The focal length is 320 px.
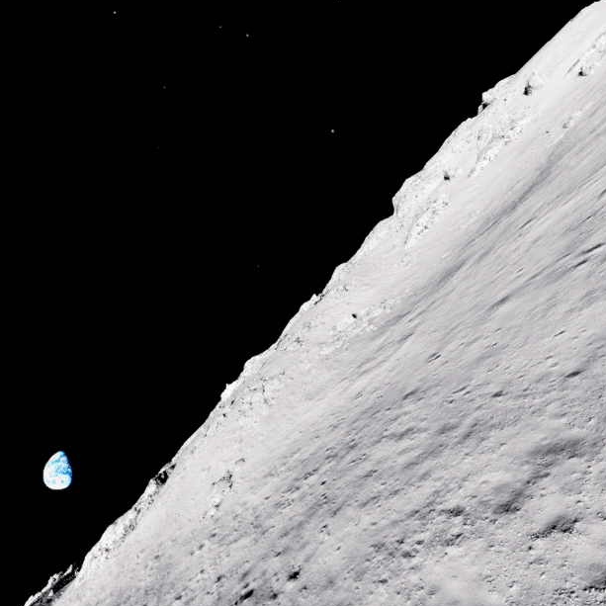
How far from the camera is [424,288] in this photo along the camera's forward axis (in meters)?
31.8

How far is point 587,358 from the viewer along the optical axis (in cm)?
905

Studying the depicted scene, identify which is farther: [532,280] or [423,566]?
[532,280]

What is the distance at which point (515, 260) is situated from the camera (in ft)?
61.4

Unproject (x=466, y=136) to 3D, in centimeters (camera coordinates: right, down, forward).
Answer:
(3235, -3289, 6284)

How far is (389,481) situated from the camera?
1114 centimetres

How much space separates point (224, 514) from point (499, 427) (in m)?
21.8

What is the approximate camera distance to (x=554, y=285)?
13.4 m

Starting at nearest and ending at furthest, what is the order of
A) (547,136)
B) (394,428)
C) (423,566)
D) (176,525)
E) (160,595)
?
(423,566)
(394,428)
(160,595)
(176,525)
(547,136)

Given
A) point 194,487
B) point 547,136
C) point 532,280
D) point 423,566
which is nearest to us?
point 423,566

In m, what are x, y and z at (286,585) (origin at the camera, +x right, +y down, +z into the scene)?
(-0.57, 9.79, 10.93)

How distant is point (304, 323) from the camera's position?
163 feet

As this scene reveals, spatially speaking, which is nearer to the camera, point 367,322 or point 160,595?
point 160,595

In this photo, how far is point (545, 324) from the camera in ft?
38.4

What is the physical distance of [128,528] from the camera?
38.0 m

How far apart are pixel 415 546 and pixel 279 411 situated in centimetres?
2482

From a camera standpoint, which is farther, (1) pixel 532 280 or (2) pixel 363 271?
(2) pixel 363 271

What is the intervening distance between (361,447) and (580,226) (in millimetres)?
15339

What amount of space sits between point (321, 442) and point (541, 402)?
45.1 ft

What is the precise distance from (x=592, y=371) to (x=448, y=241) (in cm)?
3430

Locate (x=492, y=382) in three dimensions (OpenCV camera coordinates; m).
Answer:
(6.77, 2.82, 11.29)

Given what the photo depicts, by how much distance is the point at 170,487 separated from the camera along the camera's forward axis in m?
39.0

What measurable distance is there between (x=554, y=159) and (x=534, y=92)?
1195 inches
